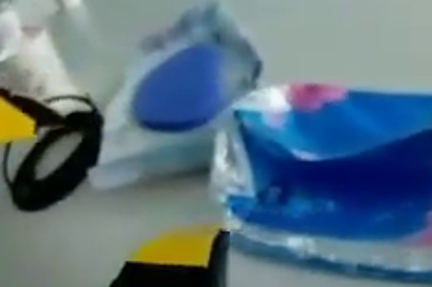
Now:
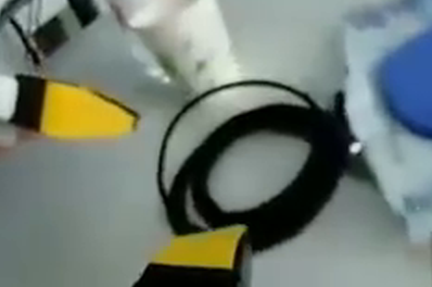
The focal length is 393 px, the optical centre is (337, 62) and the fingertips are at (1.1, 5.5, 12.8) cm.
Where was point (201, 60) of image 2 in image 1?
[40, 83]
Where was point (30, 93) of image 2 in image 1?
out of view
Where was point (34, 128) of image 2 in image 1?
out of view
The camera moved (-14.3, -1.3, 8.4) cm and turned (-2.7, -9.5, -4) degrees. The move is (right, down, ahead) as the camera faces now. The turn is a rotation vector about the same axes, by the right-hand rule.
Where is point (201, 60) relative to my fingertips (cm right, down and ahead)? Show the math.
In image 1: (40, 83)
Lens distortion: too large to triangulate
Depth ≈ 27.5 cm
Right of the camera ≈ -10.0 cm
Down from the camera ≈ -0.2 cm
Offset = (right, down, depth) - fingertips = (-10.0, -0.2, 27.5) - (1.1, 5.5, 12.8) = (-11.1, -5.7, 14.7) cm
Is that point where the fingertips would close? no
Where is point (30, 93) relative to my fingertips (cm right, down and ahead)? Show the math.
In image 1: out of view, so can't triangulate
Depth ≈ 14.8 cm
Right of the camera ≈ -15.0 cm
Down from the camera ≈ 1.5 cm
Offset = (right, down, depth) - fingertips = (-15.0, 1.5, 14.8) - (1.1, 5.5, 12.8) = (-16.1, -4.0, 2.0) cm
Is that point where the fingertips would close? no
